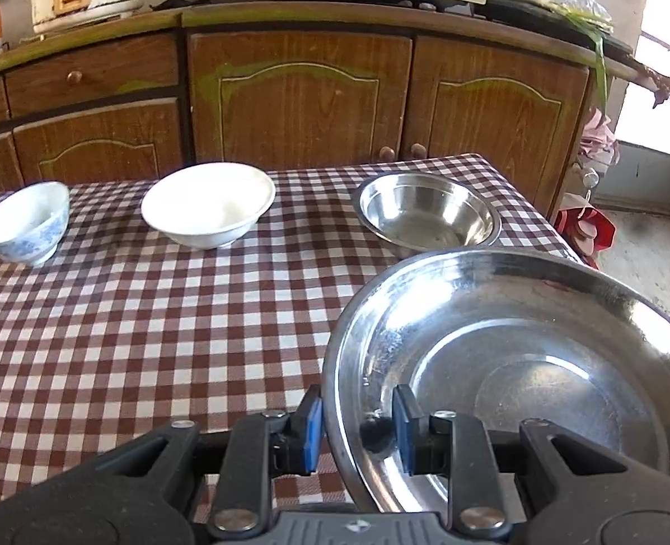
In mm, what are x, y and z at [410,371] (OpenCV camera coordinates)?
(34, 44, 182)

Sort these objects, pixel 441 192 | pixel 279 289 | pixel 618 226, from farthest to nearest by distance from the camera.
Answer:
pixel 618 226
pixel 441 192
pixel 279 289

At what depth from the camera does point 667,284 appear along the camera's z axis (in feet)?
3.922

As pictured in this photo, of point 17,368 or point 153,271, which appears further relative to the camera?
point 153,271

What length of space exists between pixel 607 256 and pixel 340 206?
125.4 centimetres

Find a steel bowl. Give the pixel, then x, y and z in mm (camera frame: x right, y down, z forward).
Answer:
(427, 220), at (115, -65, 511)

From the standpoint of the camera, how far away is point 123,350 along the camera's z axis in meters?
0.342

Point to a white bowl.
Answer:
(209,212)

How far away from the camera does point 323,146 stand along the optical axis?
28.87 inches

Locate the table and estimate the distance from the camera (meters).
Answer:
[139, 338], 0.354 meters

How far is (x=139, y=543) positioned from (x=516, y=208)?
24.05 inches

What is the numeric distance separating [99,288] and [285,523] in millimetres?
425

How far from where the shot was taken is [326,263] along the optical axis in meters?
0.451

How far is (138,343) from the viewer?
350 mm

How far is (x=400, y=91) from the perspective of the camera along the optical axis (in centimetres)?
68.1

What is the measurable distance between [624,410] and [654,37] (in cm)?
187.5

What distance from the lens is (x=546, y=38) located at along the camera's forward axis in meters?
0.611

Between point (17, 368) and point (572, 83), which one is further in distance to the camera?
point (572, 83)

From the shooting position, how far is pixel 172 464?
75 millimetres

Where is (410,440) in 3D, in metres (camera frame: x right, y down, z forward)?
(0.020, 0.045, 0.105)

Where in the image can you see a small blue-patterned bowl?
(27, 223)

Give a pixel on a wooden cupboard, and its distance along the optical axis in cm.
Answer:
[301,97], 67.5 cm
